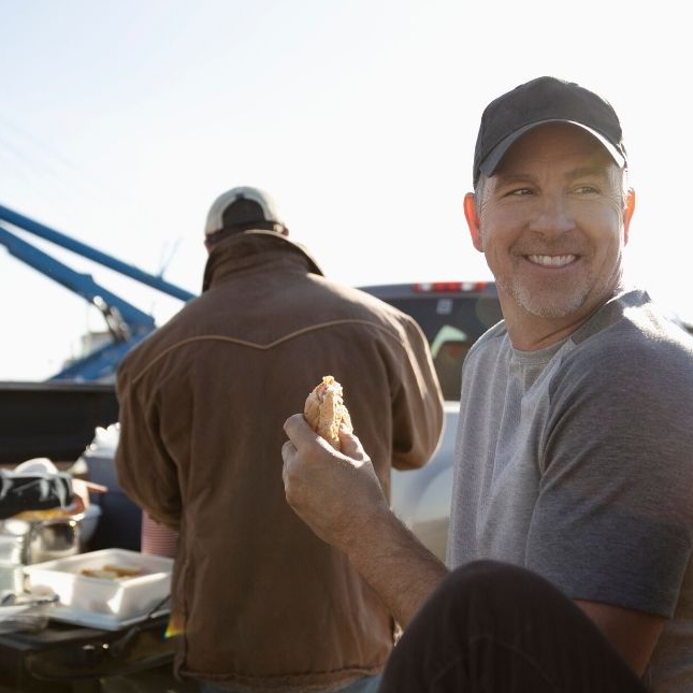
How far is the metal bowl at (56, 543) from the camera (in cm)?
408.6
